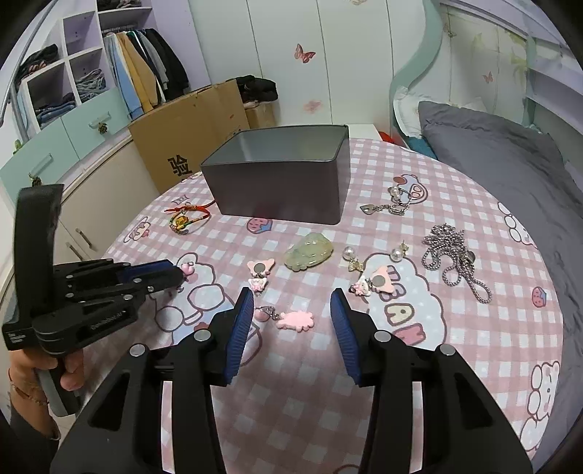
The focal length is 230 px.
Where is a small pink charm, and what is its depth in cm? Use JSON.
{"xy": [300, 321], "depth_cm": 14.7}
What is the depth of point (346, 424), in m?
0.10
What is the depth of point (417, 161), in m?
0.28
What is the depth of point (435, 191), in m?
0.23
